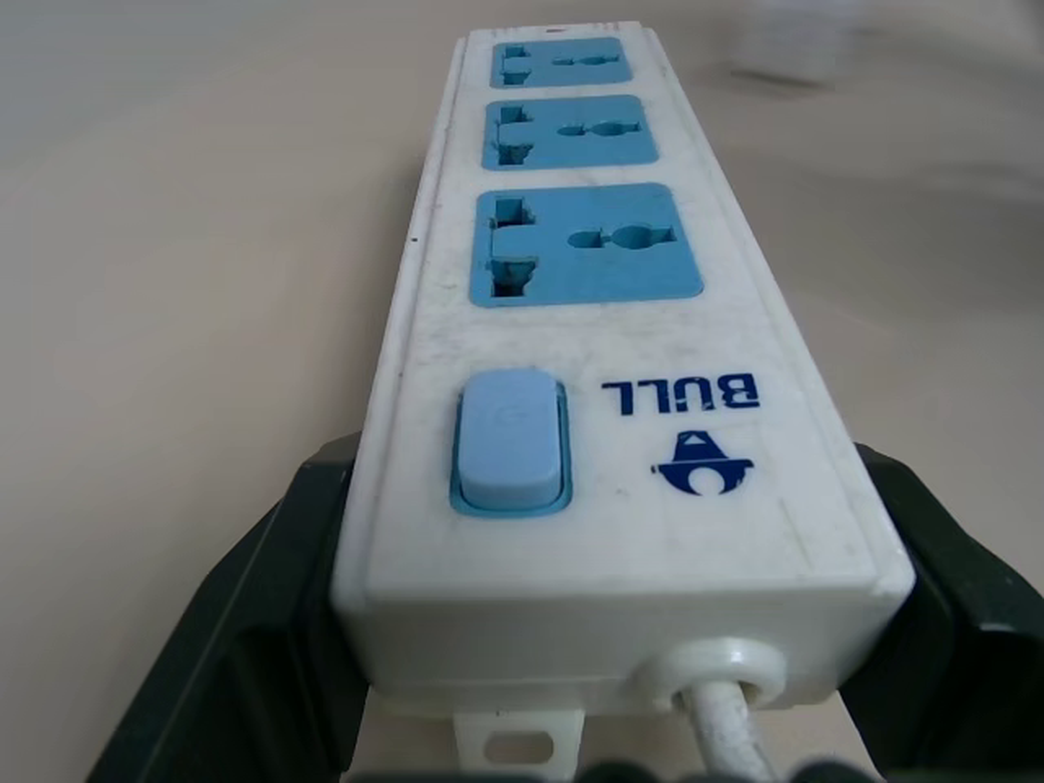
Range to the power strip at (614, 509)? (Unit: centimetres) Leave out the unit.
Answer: 6.5
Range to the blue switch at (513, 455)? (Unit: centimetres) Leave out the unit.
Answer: 6.7
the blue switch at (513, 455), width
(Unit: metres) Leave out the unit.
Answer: 0.011
